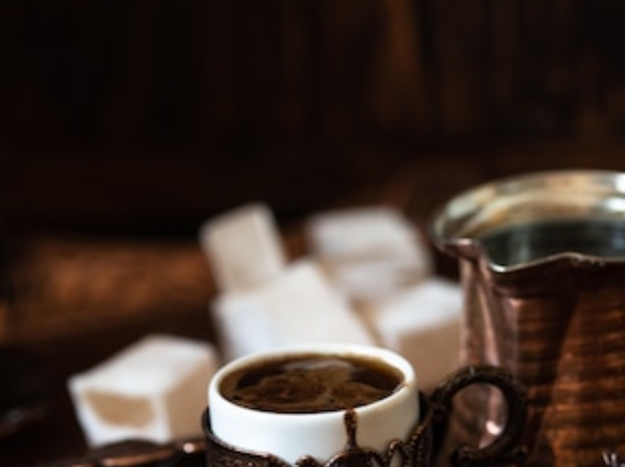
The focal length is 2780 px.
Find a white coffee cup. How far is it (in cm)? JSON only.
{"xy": [316, 422], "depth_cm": 67.9}
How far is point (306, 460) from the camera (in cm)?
67.9
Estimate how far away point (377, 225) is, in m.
1.035
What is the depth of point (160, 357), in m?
0.879
